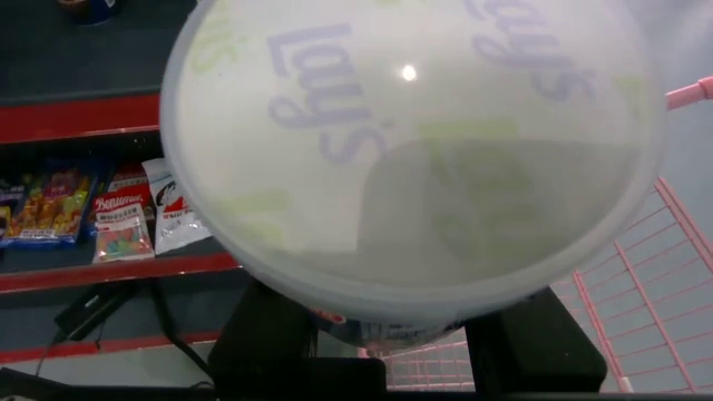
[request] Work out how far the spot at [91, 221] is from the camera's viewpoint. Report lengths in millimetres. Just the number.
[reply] 806
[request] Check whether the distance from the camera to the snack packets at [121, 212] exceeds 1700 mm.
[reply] No.
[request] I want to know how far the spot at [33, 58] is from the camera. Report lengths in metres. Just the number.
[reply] 0.468
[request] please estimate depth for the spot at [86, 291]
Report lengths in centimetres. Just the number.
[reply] 112.7
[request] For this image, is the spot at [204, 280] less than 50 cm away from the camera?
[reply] No.
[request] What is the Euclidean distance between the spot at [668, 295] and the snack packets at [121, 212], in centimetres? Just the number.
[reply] 160.4
